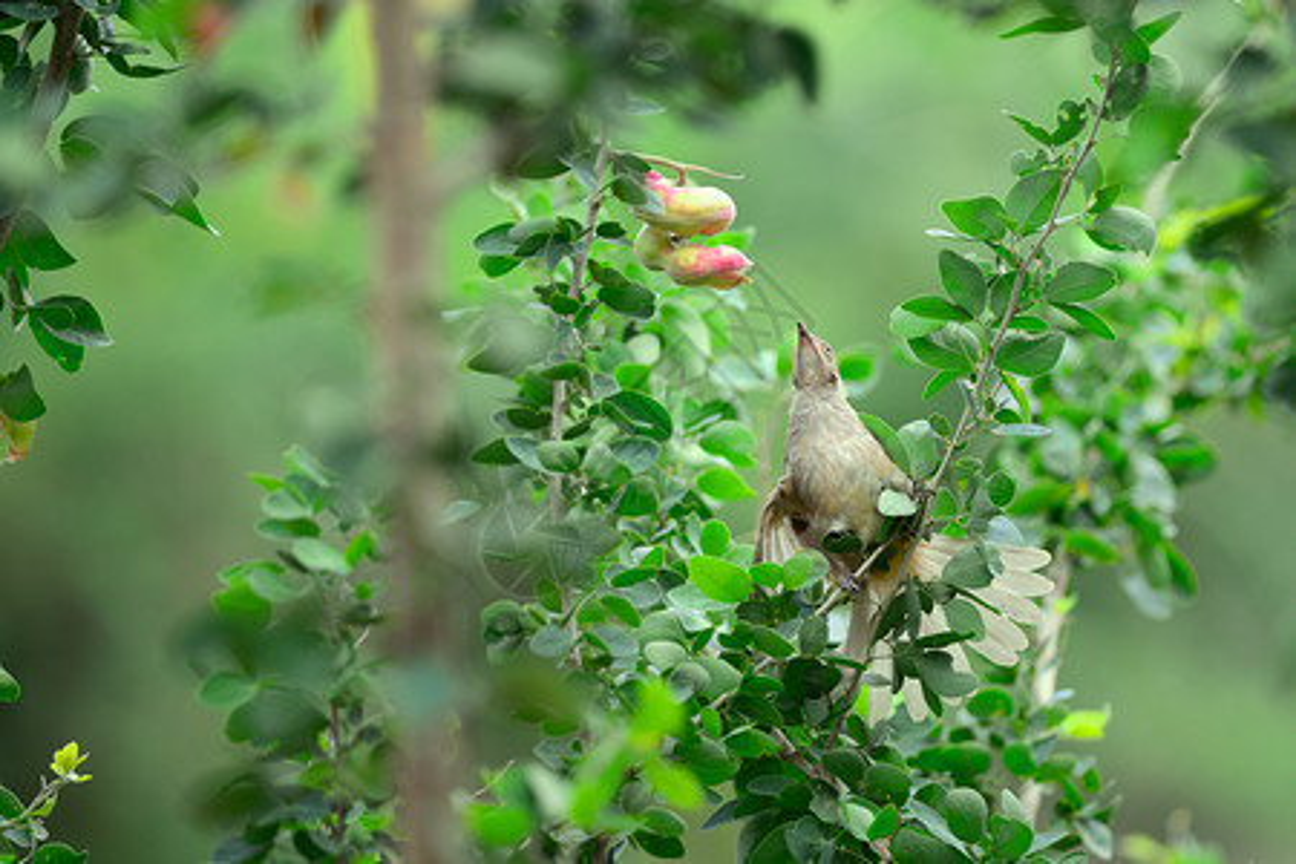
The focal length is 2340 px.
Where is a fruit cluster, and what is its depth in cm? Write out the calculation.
Location: (684, 226)
Endpoints: (646, 177), (732, 286)
Apparent span = sqrt((732 - 646)^2 + (286 - 177)^2) = 139 px
Physical span ≈ 5.7 cm
Distance from the camera = focal length * physical span / apparent span = 2340 * 5.7 / 139 = 96.0 cm
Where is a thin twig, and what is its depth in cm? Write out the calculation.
Location: (974, 404)
Endpoints: (830, 744), (1113, 53)
Apparent span = sqrt((1113 - 830)^2 + (744 - 53)^2) = 747 px
Physical span ≈ 29.6 cm
Distance from the camera = focal length * physical span / apparent span = 2340 * 29.6 / 747 = 92.7 cm
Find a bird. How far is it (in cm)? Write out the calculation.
Location: (868, 534)
Endpoints: (793, 361), (1000, 663)
Apparent span = sqrt((1000 - 793)^2 + (663 - 361)^2) = 366 px
Physical span ≈ 18.1 cm
Distance from the camera = focal length * physical span / apparent span = 2340 * 18.1 / 366 = 115.7 cm
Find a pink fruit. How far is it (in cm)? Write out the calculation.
Location: (686, 208)
Endpoints: (635, 208), (735, 214)
Apparent span = sqrt((735 - 635)^2 + (214 - 208)^2) = 100 px
Physical span ≈ 4.1 cm
Distance from the camera = focal length * physical span / apparent span = 2340 * 4.1 / 100 = 95.9 cm
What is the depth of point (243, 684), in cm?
78.8
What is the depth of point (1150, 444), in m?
1.256
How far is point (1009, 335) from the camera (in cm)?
92.6
